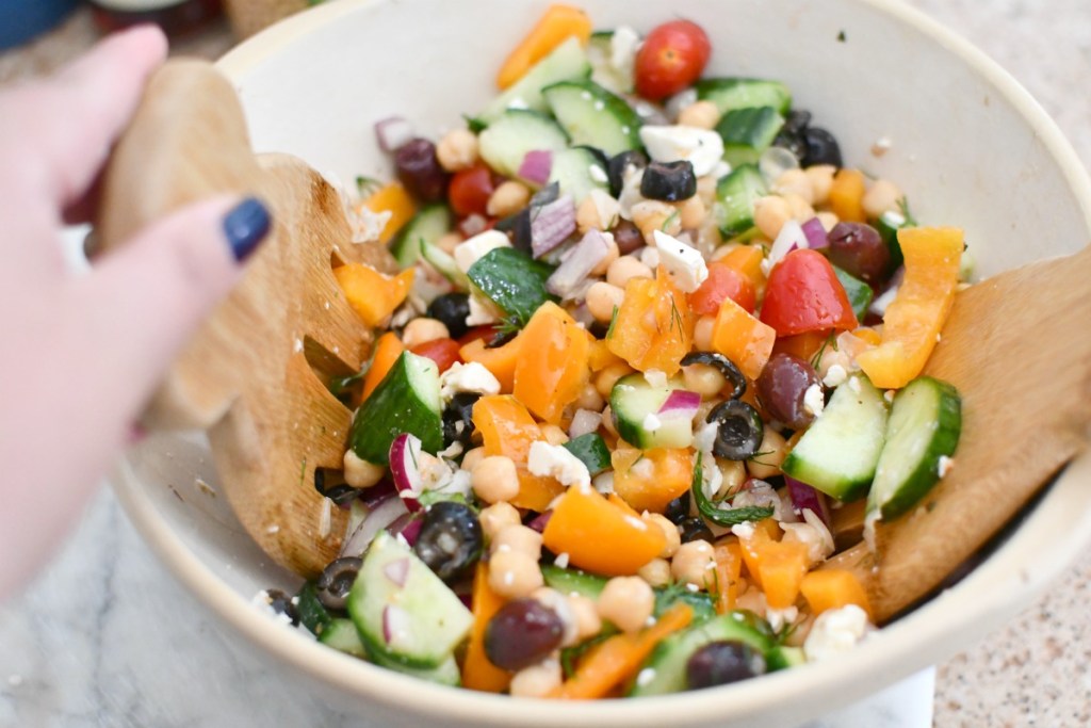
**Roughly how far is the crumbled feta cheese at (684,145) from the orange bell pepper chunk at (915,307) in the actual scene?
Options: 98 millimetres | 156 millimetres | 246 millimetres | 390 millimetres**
98 millimetres

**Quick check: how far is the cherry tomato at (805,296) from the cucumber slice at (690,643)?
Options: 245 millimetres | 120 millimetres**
120 millimetres

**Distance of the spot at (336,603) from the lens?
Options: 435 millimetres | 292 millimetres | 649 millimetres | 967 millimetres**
435 millimetres

